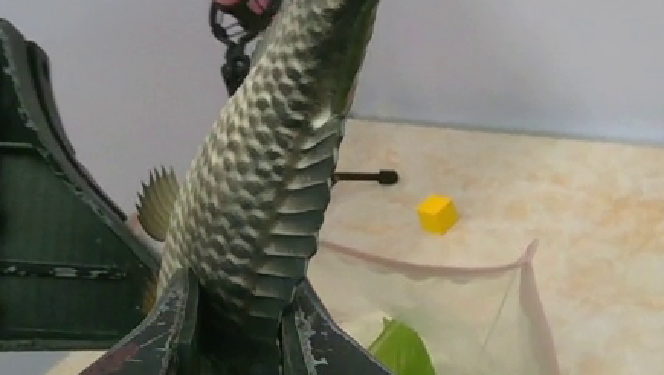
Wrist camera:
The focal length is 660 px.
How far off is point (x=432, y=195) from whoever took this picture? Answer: 25.5 inches.
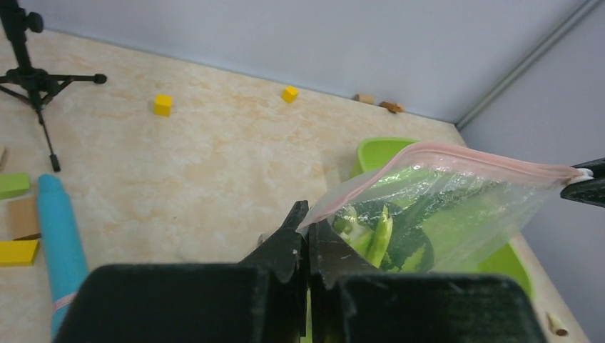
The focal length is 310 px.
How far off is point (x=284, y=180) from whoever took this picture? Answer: 21.9 inches.
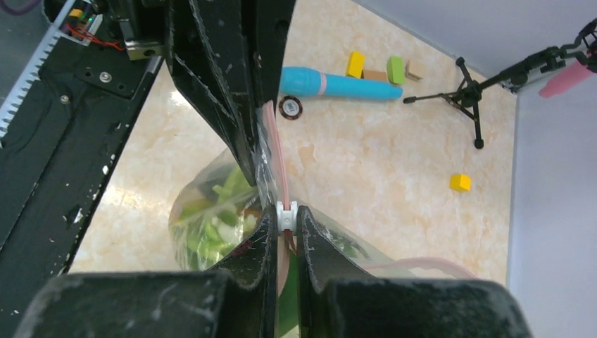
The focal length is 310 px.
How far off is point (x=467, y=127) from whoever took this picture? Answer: 24.6 inches.
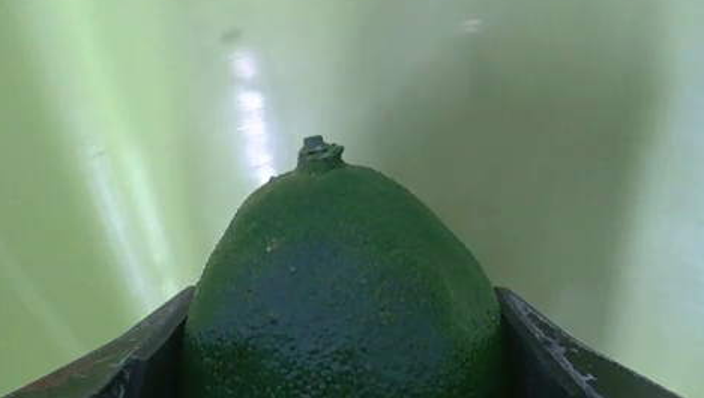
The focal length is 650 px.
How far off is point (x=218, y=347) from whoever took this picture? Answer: 4.1 inches.
